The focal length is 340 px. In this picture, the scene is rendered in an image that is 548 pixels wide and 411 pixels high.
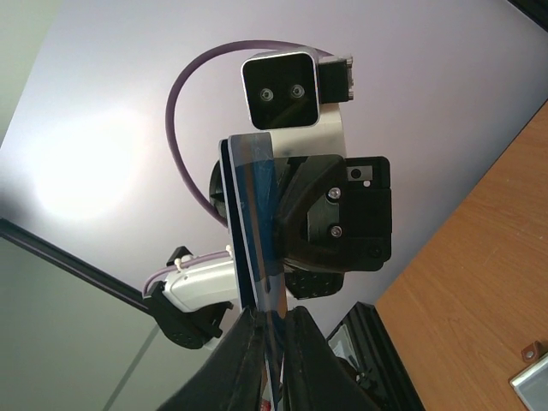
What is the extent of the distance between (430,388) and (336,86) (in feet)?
1.727

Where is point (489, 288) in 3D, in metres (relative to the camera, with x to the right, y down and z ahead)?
(0.341, 0.135, 0.524)

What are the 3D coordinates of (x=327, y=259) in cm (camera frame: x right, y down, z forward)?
(2.7, 2.7, 16.6)

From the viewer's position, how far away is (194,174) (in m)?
0.765

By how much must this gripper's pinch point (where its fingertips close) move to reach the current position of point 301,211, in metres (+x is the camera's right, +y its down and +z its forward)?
(0.010, -0.030, 0.045)

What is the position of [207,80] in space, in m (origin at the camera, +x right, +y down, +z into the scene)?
(-0.139, -0.259, 0.704)

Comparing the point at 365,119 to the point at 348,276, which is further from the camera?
the point at 348,276

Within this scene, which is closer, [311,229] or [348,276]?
[311,229]

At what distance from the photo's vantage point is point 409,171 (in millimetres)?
766

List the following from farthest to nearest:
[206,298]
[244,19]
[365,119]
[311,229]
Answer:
[365,119] > [244,19] > [206,298] > [311,229]

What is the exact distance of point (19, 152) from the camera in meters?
0.761

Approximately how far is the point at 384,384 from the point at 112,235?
68.1 cm

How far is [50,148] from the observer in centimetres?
75.7

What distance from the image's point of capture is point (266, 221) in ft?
0.387

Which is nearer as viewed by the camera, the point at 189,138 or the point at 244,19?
the point at 244,19

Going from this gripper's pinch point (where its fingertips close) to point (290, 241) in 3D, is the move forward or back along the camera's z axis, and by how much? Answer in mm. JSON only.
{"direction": "forward", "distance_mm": 34}

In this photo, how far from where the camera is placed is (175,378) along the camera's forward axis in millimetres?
980

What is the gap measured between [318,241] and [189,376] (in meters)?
0.966

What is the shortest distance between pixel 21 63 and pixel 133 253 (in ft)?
1.568

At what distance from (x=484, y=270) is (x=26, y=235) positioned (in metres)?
1.004

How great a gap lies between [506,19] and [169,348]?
44.78 inches

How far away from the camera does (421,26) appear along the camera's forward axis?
0.680 meters

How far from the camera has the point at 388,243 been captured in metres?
0.194

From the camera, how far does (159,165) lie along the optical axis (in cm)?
76.4

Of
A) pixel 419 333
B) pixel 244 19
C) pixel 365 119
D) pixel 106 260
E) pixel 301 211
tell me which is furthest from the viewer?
pixel 106 260

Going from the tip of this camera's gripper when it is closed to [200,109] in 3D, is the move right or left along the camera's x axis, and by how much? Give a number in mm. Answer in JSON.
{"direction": "left", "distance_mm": 159}

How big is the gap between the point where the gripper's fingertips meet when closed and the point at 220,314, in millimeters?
423
